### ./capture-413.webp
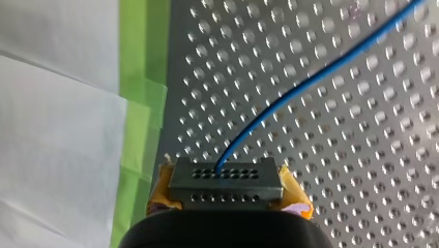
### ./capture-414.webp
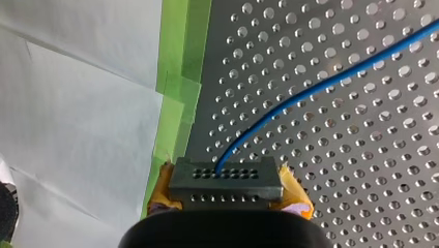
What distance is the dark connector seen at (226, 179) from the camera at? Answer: about 11.9 cm
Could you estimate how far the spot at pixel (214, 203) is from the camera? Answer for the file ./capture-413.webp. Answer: about 11.6 cm
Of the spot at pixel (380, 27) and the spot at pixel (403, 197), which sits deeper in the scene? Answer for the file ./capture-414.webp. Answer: the spot at pixel (403, 197)
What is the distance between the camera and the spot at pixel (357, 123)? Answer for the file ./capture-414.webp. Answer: about 28.1 cm
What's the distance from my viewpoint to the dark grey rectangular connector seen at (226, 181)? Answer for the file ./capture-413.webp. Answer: about 11.7 cm
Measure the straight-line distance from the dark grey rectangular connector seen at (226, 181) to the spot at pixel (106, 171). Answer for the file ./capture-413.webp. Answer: about 28.9 cm
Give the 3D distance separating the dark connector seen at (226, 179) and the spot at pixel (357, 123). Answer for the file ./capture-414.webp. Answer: about 20.3 cm
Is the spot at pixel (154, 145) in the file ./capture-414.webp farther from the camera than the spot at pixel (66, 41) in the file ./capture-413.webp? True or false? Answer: true
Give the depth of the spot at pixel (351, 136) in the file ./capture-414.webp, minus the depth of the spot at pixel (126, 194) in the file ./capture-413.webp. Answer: -8.4 cm
